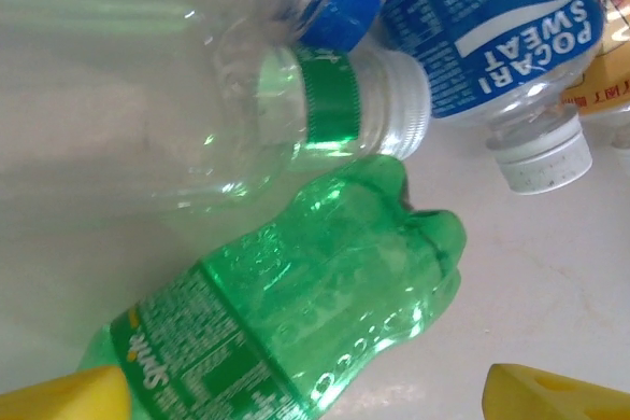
Teleop check — nudging the hand 2.8cm forward, would it still be short of the crumpled green Sprite bottle @ (276, 349)?
a: Yes
b: No
b

how far left or right do the fingers have to go to be in line with the crumpled green Sprite bottle @ (276, 349)
left: 0.7cm

